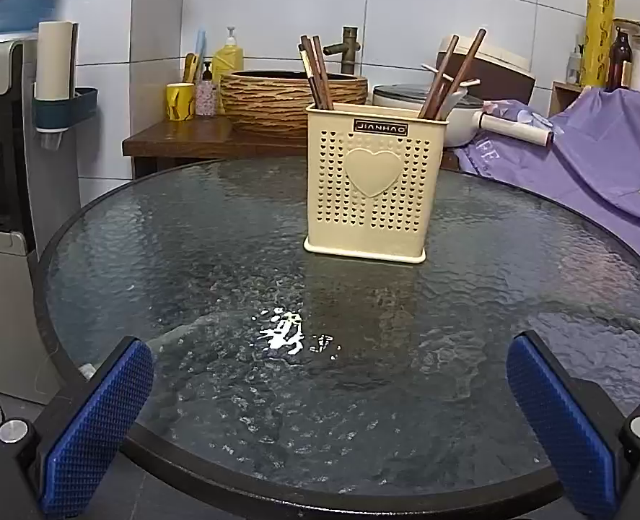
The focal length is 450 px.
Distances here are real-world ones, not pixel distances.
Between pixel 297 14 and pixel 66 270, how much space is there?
1148 millimetres

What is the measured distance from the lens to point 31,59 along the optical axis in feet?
2.31

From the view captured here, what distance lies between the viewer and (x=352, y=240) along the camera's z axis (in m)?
0.48

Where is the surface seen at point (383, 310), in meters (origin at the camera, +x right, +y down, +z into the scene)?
(0.057, 0.046, 0.395)

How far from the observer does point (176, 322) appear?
0.36 m

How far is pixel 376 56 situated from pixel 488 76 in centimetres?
38.5

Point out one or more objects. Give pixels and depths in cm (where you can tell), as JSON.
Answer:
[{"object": "cream perforated utensil holder", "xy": [370, 183], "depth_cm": 44.3}, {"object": "round glass table", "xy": [188, 302]}]

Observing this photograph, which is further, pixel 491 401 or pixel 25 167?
pixel 25 167

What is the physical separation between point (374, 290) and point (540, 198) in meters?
0.48

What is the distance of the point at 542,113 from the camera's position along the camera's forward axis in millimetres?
1367

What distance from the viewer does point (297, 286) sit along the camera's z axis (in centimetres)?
42.7

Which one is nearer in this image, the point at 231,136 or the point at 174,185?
the point at 174,185

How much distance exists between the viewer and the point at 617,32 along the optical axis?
38.24 inches

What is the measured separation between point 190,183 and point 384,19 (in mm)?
935

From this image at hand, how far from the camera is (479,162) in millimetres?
976

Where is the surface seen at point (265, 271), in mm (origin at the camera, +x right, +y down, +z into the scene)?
(-55, 12, 449)

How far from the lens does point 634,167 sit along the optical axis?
2.766ft

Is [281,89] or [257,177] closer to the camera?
[257,177]
